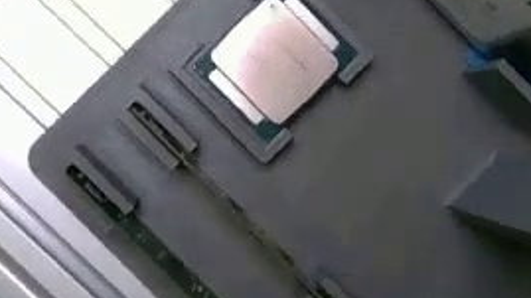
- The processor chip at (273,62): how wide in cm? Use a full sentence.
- The real-world width of the processor chip at (273,62) is close to 4.9 cm.
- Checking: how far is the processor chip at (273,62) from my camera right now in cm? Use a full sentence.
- Measured from the camera, the processor chip at (273,62) is 31.8 cm away.
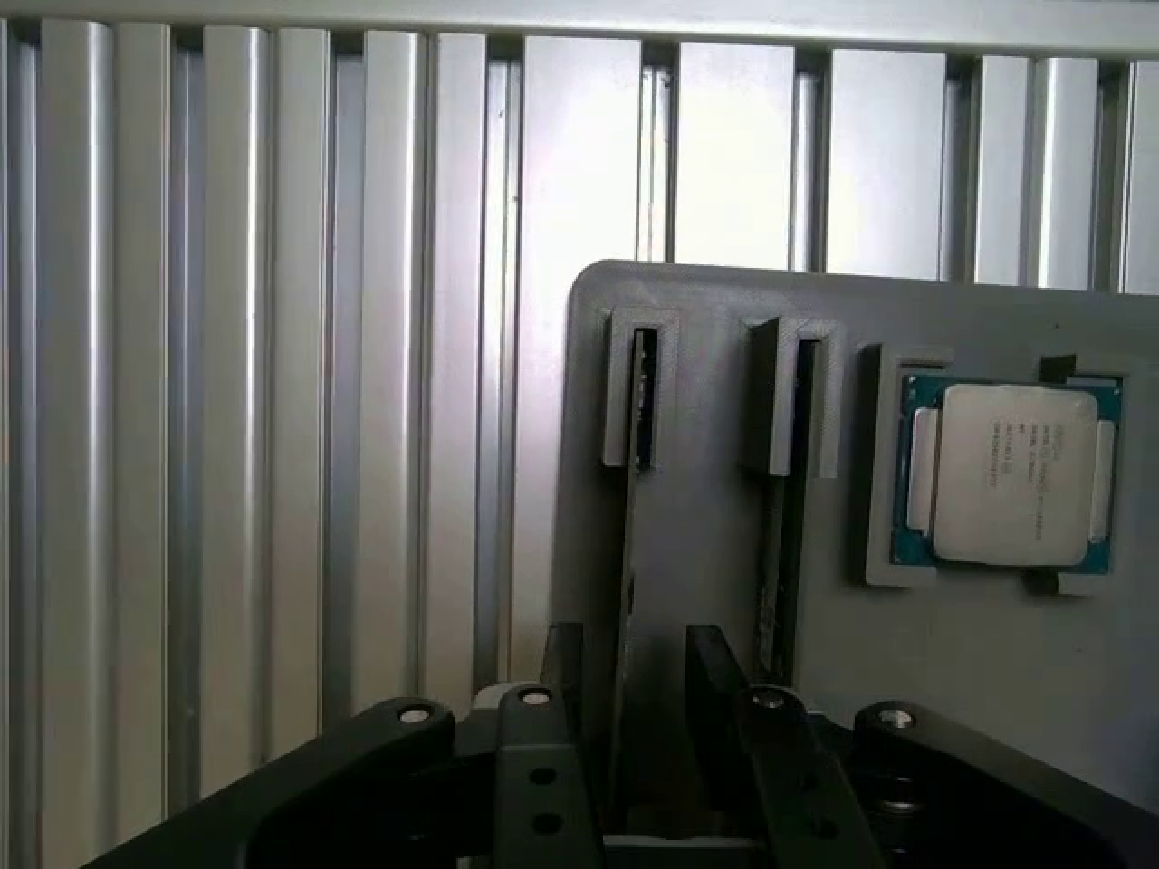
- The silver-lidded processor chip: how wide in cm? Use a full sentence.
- The real-world width of the silver-lidded processor chip is close to 3.8 cm.
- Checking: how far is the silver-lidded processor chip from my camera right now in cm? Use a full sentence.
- Measured from the camera, the silver-lidded processor chip is 16.5 cm away.
